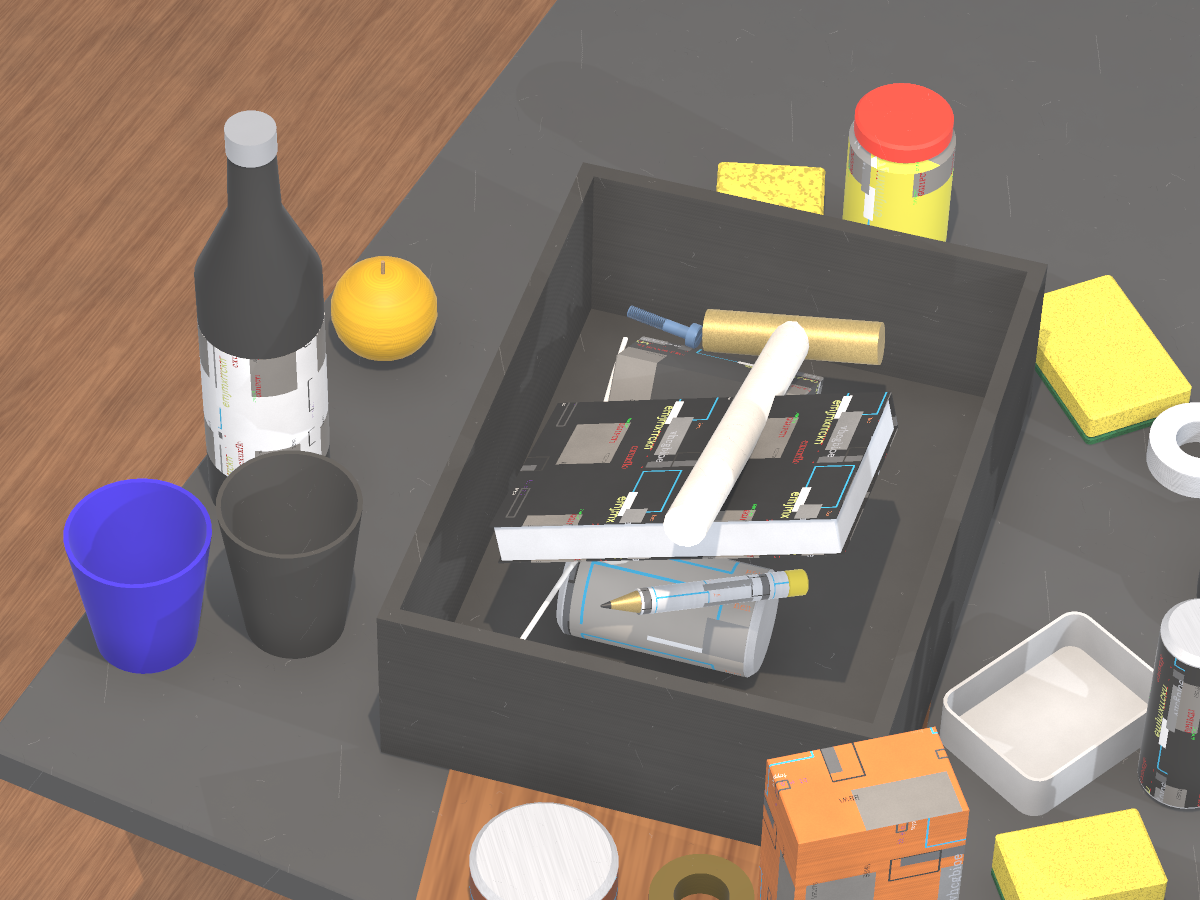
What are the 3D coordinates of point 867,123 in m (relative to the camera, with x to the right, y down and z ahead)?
(0.170, -0.207, 2.817)

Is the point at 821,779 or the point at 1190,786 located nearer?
the point at 821,779

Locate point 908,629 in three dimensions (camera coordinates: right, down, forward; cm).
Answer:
(17.6, 10.2, 253.2)

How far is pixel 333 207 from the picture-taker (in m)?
4.028

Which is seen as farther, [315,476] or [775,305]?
[775,305]

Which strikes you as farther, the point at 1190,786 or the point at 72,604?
the point at 72,604

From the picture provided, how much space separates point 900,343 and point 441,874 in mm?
491

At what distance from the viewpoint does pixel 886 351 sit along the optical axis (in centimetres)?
281.9

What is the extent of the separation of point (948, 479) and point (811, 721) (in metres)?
0.333

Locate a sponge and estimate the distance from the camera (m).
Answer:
(1104, 361), 2.817 m

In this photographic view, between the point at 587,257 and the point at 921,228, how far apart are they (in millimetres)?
217

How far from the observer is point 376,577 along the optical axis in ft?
8.910

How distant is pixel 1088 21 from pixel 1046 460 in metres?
0.423

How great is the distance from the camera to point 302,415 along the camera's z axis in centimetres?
268.0

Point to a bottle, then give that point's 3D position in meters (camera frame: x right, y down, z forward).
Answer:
(259, 315), at (-0.200, -0.079, 2.606)

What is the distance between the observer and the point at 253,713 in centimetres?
264.0

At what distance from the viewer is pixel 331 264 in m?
3.977

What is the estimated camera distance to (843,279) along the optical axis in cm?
278.6

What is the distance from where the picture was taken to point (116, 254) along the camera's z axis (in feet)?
13.062
